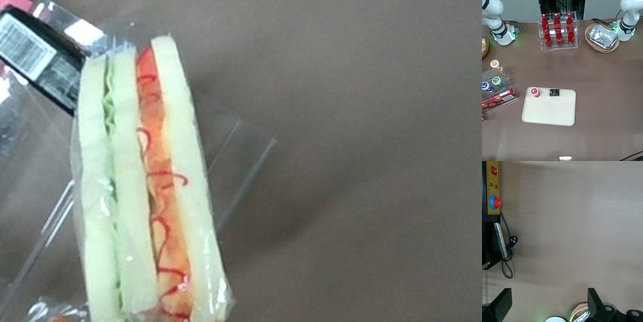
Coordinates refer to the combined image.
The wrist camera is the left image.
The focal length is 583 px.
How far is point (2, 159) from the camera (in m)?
0.448
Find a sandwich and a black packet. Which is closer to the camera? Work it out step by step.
Sandwich: pixel (149, 200), depth ≈ 23.0 cm
Black packet: pixel (36, 59), depth ≈ 29.9 cm
Comparison: 23.0 < 29.9
Answer: sandwich
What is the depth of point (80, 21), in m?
0.434
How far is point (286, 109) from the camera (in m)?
0.442
